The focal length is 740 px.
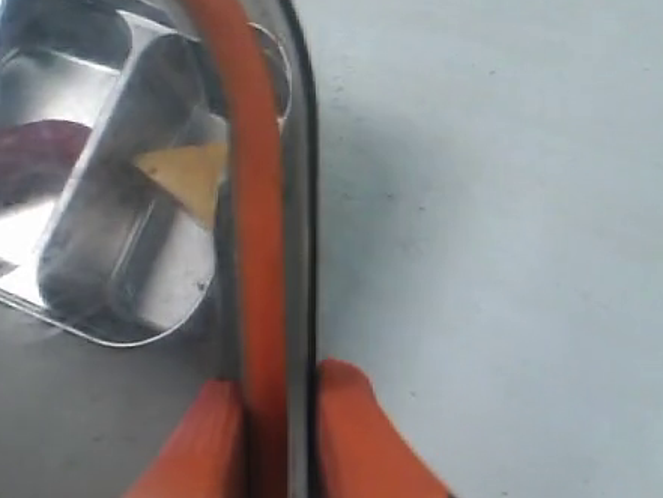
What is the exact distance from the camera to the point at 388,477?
8.6cm

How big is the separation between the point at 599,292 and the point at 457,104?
10.7cm

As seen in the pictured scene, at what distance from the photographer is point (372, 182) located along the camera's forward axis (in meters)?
0.35

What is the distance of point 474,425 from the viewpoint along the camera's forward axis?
0.31m

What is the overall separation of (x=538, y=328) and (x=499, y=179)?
0.227 feet

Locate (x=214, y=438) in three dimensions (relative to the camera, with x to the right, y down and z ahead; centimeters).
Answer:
(-1.5, 2.4, 9.4)

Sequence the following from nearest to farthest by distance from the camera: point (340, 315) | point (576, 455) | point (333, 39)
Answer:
point (576, 455), point (340, 315), point (333, 39)

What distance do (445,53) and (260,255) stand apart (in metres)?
0.29

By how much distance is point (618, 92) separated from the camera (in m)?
0.34

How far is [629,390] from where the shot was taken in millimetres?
304

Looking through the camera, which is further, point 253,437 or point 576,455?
point 576,455

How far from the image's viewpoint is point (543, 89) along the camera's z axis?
350 millimetres

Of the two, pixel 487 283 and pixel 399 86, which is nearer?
pixel 487 283

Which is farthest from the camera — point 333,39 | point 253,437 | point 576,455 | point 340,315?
point 333,39

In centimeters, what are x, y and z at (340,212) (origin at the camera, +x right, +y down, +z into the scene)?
(0.4, -1.7, 35.1)

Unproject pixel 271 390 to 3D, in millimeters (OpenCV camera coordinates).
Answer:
(-9, 20, 107)

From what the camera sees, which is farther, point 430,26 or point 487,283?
point 430,26

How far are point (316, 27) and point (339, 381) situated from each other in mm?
304

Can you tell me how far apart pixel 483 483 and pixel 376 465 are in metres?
0.23

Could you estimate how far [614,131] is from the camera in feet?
1.10

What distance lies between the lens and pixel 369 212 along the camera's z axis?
0.35 meters

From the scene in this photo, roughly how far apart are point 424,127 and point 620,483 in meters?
0.17

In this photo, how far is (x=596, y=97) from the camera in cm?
34.4
